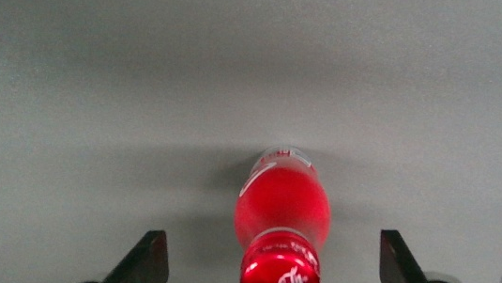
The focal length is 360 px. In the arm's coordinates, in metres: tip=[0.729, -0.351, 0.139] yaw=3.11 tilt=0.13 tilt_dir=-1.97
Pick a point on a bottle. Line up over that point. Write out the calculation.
Bottle: at (279, 248)
Where the gripper would land: (269, 236)
Error right in the picture ~ 0.004 m
Error up in the picture ~ 0.010 m (as if seen from straight overhead; perspective puts the point's pixel below the landing spot)
Picture right, in the arm's axes = (cos(yaw), sin(yaw)) = (cos(3.11), sin(3.11)) = (-1.000, 0.032)
Picture up, in the arm's axes = (-sin(yaw), cos(yaw)) = (-0.032, -1.000)
Move = error right * picture right + error up * picture up = 0.004 * (-1.000, 0.032) + 0.010 * (-0.032, -1.000) = (-0.004, -0.010) m
Target = tip + move = (0.729, -0.351) + (-0.004, -0.010) = (0.725, -0.361) m
Length of the move = sqrt((-0.004)**2 + (-0.010)**2) = 0.011 m
Lined up before the move (within 0.02 m)? 0.011 < 0.02, so yes
